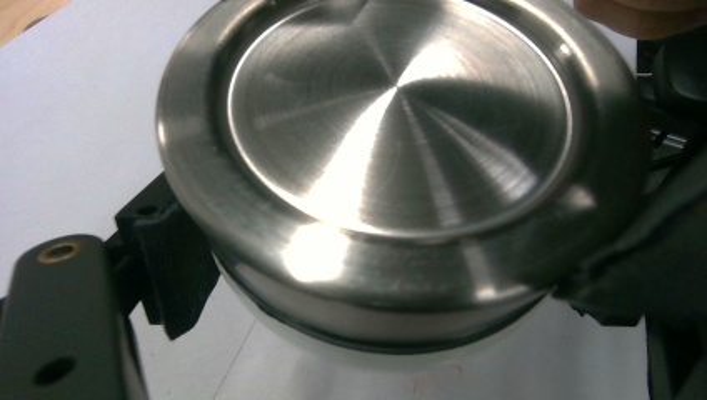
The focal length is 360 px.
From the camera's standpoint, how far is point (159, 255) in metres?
0.075

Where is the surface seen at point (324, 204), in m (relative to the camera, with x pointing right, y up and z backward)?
(-0.005, -0.001, -0.065)

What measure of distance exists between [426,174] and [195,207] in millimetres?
42

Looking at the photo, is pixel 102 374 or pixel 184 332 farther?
pixel 184 332

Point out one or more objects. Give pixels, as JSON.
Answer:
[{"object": "dark seal ring", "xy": [392, 344]}]

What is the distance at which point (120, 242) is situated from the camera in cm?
7.7

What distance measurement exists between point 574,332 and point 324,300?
19.9 cm

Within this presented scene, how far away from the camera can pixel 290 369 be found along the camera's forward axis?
183mm

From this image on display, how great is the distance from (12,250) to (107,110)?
0.369 ft

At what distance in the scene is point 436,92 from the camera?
3.07 inches

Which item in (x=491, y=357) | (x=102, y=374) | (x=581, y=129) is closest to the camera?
(x=102, y=374)

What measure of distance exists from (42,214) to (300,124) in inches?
9.13

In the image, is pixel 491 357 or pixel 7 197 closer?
pixel 491 357

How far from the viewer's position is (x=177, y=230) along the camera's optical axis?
78 mm

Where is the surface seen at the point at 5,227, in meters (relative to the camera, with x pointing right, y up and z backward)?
(-0.207, -0.016, -0.213)

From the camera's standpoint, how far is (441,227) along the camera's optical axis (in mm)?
64

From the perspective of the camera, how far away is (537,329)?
0.200 metres

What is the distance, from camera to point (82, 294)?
61 millimetres
